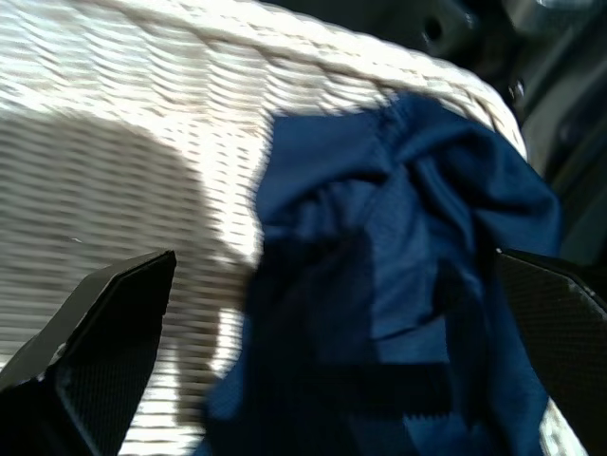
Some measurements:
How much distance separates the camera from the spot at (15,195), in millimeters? Roughly 115 mm.
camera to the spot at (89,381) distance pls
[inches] Roughly 2.5 in.
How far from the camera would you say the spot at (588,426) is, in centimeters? Roughly 7.5 cm.
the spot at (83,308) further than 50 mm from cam Yes.
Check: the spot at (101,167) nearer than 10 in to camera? Yes.
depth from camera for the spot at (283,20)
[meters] Roughly 0.101 m.
